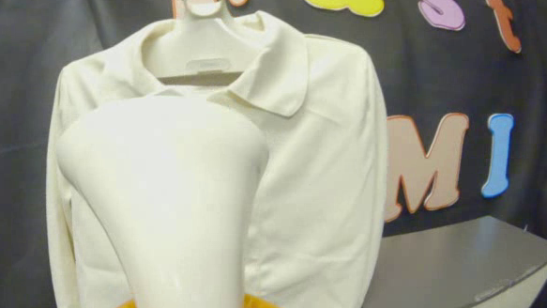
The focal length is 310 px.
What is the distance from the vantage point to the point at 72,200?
30.4 cm

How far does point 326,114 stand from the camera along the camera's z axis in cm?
33.1

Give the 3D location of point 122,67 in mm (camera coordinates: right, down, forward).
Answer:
(-160, -112, 295)

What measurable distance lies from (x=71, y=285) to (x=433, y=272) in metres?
0.578

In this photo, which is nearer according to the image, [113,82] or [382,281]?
[113,82]

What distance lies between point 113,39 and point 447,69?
90.7 cm

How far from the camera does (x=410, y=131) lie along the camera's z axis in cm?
74.9

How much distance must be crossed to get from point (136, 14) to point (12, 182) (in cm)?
53.1

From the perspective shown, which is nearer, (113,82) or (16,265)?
(113,82)

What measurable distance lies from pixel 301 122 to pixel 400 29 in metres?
0.622

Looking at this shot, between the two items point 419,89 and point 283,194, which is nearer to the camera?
point 283,194

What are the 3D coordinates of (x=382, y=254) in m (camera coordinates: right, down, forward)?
(0.223, 0.218, 0.547)

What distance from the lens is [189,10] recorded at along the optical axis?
32.6 centimetres

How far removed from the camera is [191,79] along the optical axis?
0.321 meters

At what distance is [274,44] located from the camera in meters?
0.319

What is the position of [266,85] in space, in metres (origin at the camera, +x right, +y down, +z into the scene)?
(-0.005, -0.083, 0.317)

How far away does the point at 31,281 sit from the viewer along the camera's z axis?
0.374 m

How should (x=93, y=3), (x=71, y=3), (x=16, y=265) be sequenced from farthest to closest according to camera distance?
(x=93, y=3)
(x=71, y=3)
(x=16, y=265)

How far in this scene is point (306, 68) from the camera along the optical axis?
13.11 inches

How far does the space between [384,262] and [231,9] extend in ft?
2.299

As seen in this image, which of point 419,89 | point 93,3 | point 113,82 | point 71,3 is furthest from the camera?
point 419,89

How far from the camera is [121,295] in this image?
1.000ft

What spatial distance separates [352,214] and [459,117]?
26.46 inches
